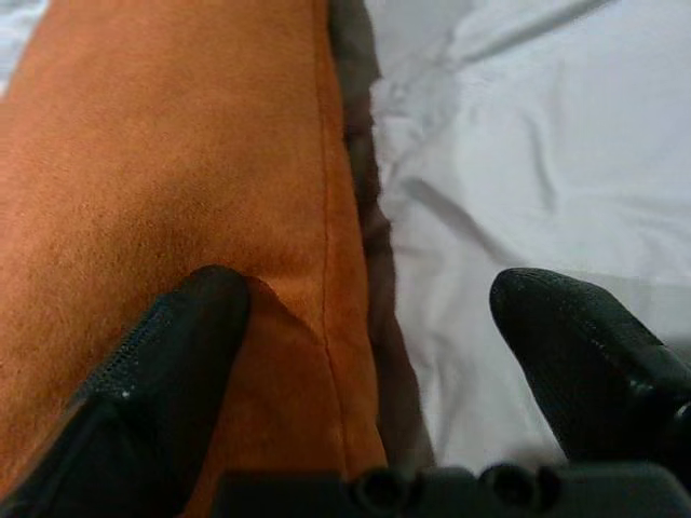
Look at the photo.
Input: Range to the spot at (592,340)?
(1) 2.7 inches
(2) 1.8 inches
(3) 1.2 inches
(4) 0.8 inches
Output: (1)
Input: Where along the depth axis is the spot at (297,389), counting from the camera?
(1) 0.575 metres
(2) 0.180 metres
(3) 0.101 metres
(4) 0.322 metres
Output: (3)
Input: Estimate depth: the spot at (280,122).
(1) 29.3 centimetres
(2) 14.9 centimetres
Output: (2)
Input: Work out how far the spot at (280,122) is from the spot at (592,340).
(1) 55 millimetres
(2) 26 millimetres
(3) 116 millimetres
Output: (3)
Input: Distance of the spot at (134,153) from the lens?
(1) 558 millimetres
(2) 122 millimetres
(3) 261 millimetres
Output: (2)
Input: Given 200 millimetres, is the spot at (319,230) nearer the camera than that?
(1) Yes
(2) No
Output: (1)
